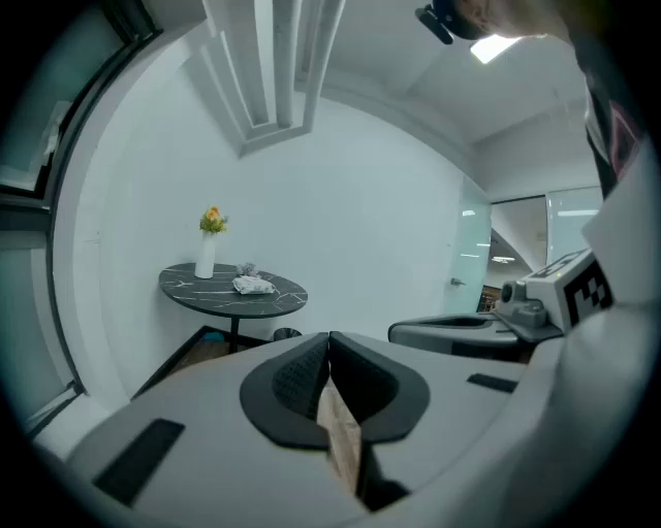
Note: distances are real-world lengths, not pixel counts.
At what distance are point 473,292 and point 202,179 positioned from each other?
10.652 ft

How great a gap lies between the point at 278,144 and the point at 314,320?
1588mm

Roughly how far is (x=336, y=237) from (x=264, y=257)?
0.611 metres

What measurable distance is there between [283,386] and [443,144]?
2688mm

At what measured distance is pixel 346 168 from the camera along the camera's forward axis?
1272 mm

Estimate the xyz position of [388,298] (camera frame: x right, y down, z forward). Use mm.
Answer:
(590, 376, 1466)

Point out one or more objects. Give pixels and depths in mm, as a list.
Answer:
- pack [253, 286]: 672 mm

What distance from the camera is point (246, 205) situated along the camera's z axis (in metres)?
1.142

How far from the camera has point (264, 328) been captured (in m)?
1.223

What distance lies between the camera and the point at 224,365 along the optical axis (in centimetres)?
5.6

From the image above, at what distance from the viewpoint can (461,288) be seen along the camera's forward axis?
67.47 inches

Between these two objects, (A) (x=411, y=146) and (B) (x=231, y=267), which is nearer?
(B) (x=231, y=267)

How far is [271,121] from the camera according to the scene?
1102 millimetres

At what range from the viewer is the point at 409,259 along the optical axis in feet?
4.879

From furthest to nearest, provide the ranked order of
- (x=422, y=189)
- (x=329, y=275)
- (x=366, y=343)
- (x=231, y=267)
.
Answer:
(x=422, y=189) > (x=329, y=275) > (x=231, y=267) > (x=366, y=343)

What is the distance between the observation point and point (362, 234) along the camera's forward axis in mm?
1353

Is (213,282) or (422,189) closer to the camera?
(213,282)

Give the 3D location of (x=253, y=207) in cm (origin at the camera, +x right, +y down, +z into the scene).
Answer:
(-61.6, -43.3, 115.6)
